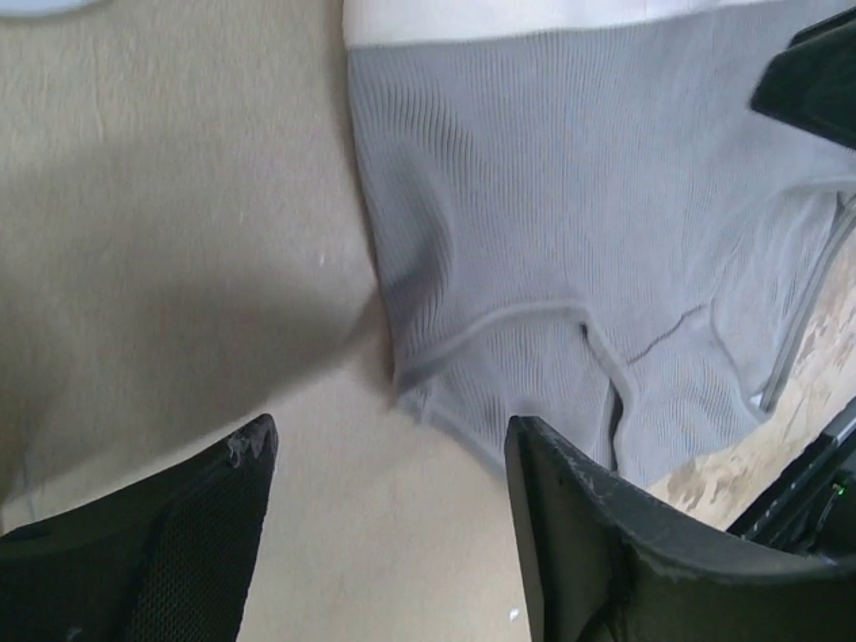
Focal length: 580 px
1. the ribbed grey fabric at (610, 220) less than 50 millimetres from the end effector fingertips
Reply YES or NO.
NO
